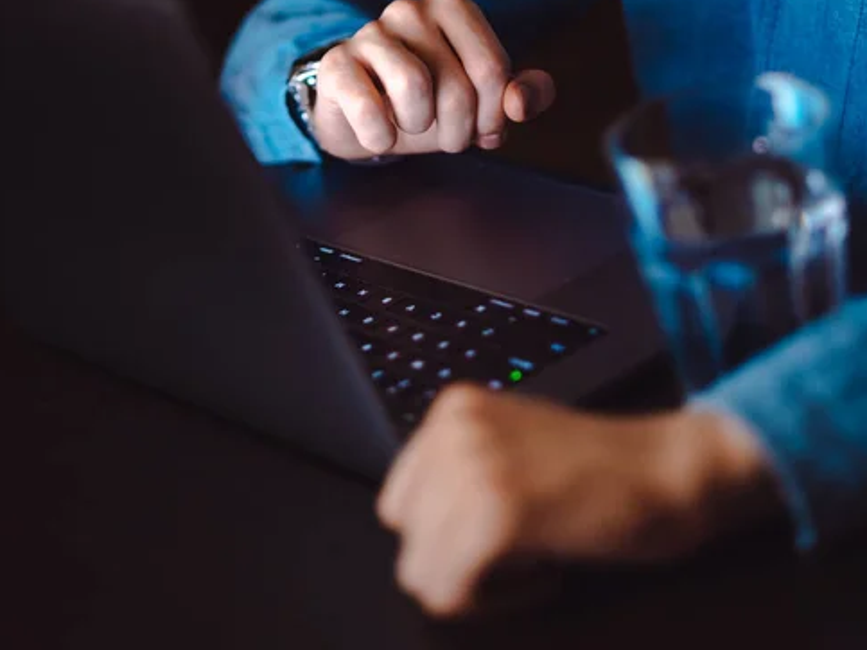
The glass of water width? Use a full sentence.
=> The physical width of the glass of water comes out to 9.2 cm.
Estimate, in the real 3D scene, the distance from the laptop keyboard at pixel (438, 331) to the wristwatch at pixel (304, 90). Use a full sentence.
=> Taking depth into account, the laptop keyboard at pixel (438, 331) and the wristwatch at pixel (304, 90) are 31.4 cm apart.
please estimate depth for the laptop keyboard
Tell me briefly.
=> The laptop keyboard is at a depth of 95.5 cm.
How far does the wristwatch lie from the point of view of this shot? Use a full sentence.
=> Judging by eye, the wristwatch is 122.1 cm from the camera.
